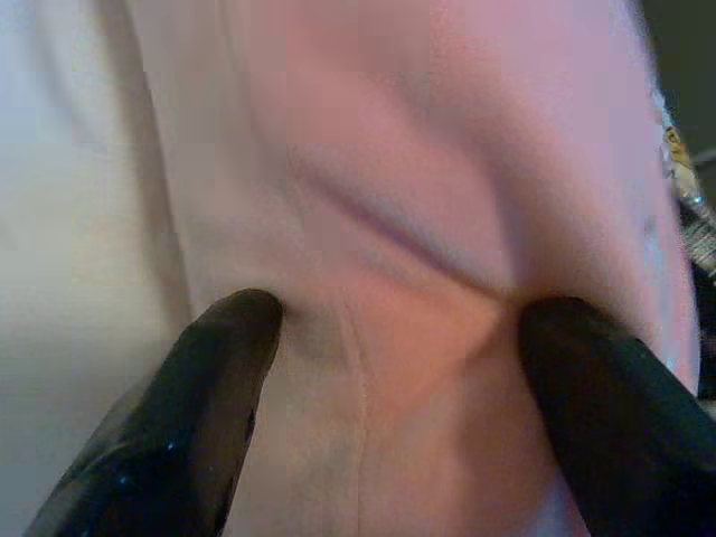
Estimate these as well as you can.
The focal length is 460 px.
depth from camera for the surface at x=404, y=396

9.5 cm

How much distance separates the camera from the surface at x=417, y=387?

9.4 cm

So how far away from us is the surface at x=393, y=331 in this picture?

9.4 cm

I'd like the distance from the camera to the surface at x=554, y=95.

8.1 cm

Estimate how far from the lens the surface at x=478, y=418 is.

9.0 cm

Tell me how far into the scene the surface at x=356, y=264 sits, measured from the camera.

9.3 cm

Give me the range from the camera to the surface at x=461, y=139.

8.3 cm

